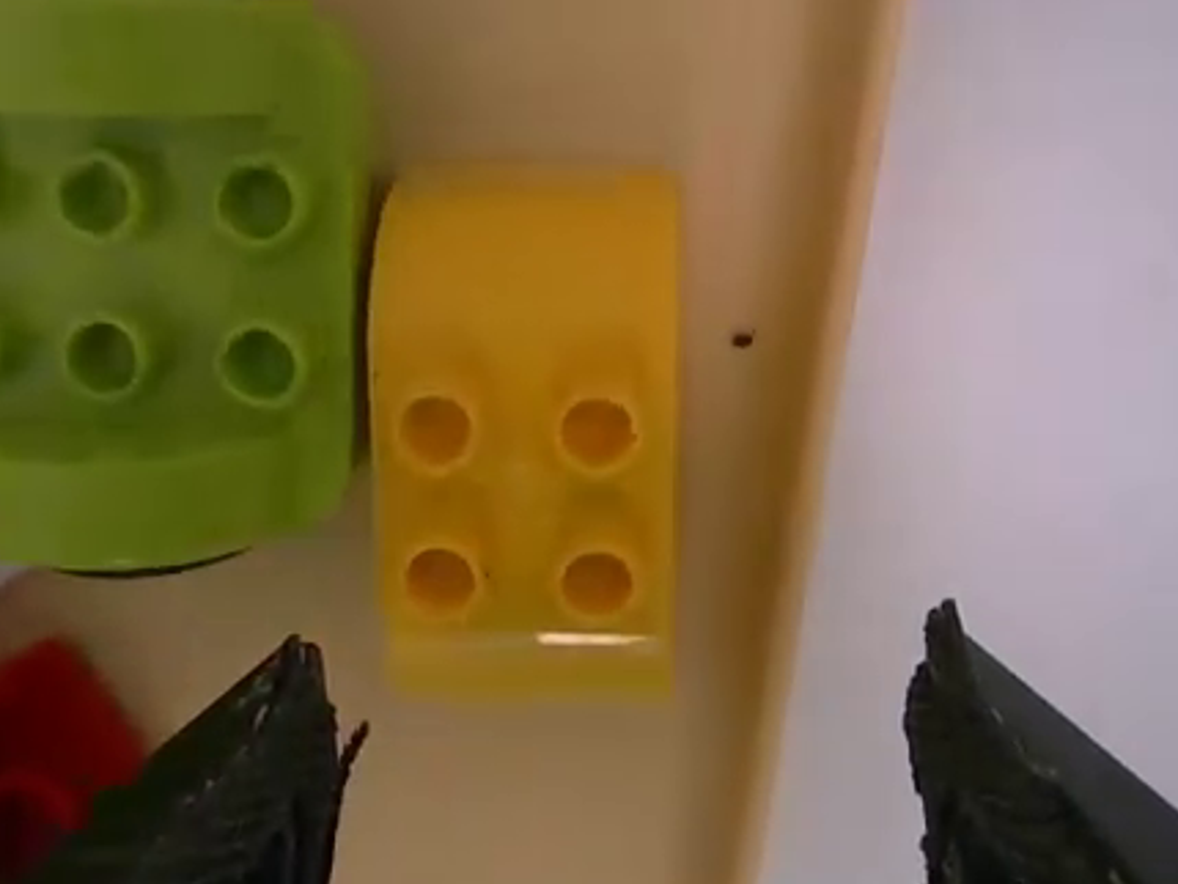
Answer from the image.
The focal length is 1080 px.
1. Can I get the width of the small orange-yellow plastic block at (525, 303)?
3.1 centimetres.
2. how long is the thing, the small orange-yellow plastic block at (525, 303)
5.7 centimetres.
